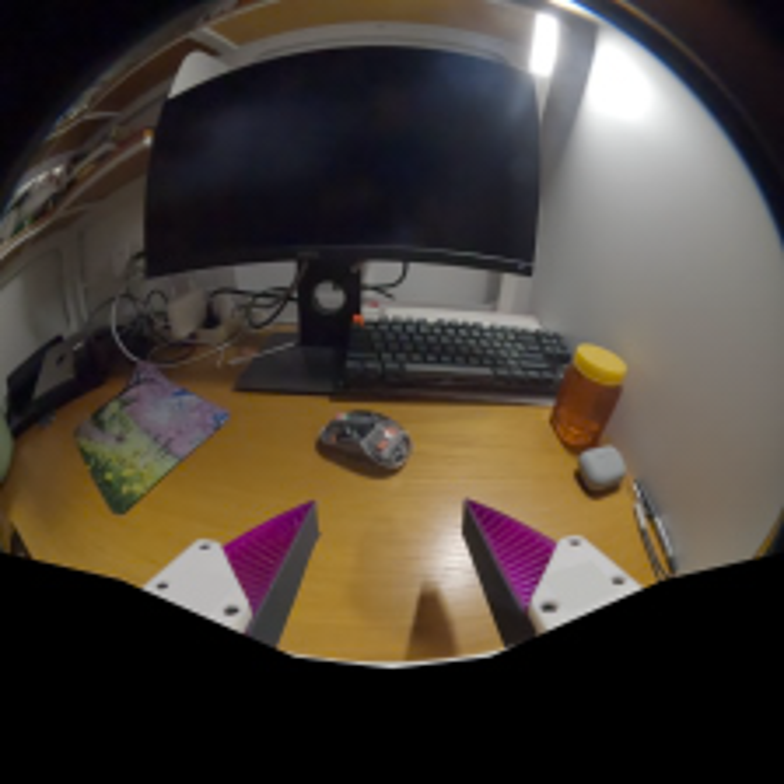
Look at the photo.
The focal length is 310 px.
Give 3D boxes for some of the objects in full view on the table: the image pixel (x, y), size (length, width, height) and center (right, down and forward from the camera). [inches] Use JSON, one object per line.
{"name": "computer mouse", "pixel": [365, 435], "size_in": [3.6, 2.0, 1.2], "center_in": [-1.0, 2.1, 12.6]}

